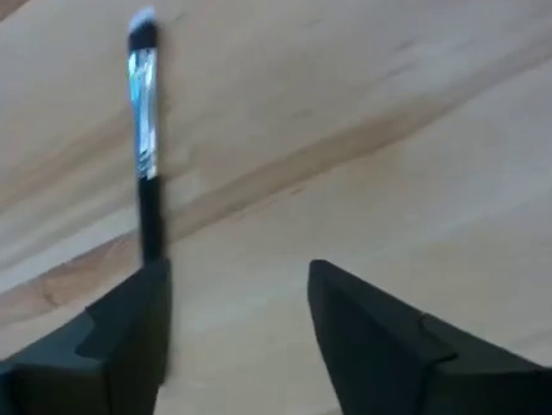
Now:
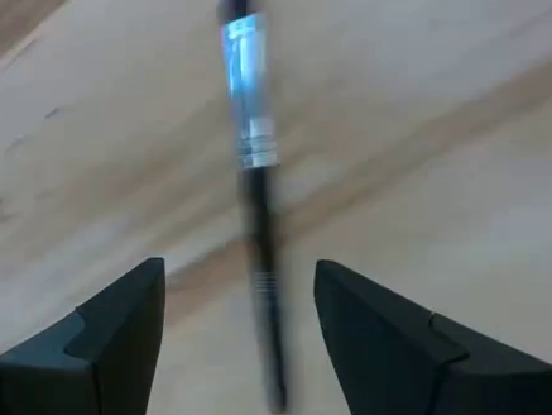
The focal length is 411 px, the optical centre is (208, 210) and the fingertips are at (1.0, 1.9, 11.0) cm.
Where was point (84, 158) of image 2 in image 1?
[12, 152]
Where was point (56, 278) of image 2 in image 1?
out of view
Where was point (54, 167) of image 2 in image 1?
out of view
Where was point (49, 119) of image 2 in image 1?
out of view
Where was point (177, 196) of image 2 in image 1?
[84, 192]
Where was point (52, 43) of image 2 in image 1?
out of view
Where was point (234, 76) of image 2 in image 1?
[135, 98]
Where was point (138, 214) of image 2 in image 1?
[51, 203]
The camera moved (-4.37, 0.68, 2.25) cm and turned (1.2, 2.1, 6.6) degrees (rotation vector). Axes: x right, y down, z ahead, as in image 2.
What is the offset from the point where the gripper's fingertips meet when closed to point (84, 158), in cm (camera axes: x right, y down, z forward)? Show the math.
Same point in image 1: (12, 152)
Lens distortion: small
Corrected for the turn = (12, 152) rotated by (-1.2, -2.1, -6.6) degrees = (-11, 184)
Disparity in x = -11 − 84 = -95 px
Pixels from centre = -11 − 208 = -219 px
Depth = (focal length × move right − pixels from centre × move ahead) ÷ disparity = (411 × (-4.37) − (-219) × 2.25) ÷ (-95) = (-1796.07 − (-492.75)) ÷ (-95) = -1303.32 ÷ (-95) = 13.7 cm
Right of the camera = (x − centre x) × depth ÷ focal length = (84 − 208) × 13.7 ÷ 411 = -4.1 cm
Down from the camera = (y − centre y) × depth ÷ focal length = (158 − 210) × 13.7 ÷ 411 = -1.7 cm
Offset = (right, down, depth) − fingertips = (-4.1, -1.7, 13.7) − (1.0, 1.9, 11.0) = (-5.1, -3.6, 2.7) cm
Between the fingers? no
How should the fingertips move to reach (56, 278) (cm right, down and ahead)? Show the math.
Same point in image 1: out of view, so can't triangulate
Depth ≈ 14.6 cm
Right of the camera = (x − centre x) × depth ÷ focal length = (56 − 208) × 14.6 ÷ 411 = -5.4 cm
Down from the camera = (y − centre y) × depth ÷ focal length = (278 − 210) × 14.6 ÷ 411 = 2.4 cm
Offset = (right, down, depth) − fingertips = (-5.4, 2.4, 14.6) − (1.0, 1.9, 11.0) = (-6.4, 0.5, 3.6) cm
Between the fingers? no
